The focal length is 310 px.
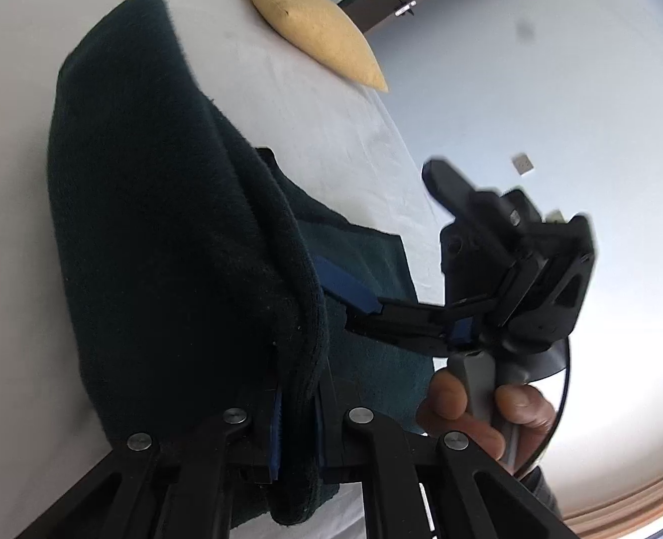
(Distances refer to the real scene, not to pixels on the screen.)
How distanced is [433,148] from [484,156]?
31.5cm

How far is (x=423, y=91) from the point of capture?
5.507 feet

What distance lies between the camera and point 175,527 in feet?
0.12

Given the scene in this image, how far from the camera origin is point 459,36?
1.49 metres

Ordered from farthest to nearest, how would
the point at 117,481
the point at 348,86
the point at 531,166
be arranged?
1. the point at 531,166
2. the point at 348,86
3. the point at 117,481

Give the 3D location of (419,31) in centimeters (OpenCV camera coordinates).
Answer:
(68.5, -167.8, 167.5)

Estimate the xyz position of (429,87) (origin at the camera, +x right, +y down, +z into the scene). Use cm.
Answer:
(64.8, -113.6, 164.9)

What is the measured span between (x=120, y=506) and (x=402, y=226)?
1.672ft

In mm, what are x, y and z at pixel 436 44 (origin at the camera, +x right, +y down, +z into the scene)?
(755, -1495, 1600)

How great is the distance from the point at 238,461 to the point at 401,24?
2.60 m

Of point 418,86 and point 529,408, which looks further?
point 418,86

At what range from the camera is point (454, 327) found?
14.9 centimetres

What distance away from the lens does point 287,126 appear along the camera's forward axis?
358 millimetres

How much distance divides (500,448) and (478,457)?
8.1cm

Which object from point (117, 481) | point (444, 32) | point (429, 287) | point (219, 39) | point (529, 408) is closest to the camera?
point (117, 481)

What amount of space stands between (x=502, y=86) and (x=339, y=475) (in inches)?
76.52

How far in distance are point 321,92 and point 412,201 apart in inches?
11.08

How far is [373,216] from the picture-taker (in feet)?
1.42

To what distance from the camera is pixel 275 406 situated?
84mm

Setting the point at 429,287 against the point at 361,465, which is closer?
the point at 361,465

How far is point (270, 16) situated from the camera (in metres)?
0.48

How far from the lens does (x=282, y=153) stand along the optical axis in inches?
12.70
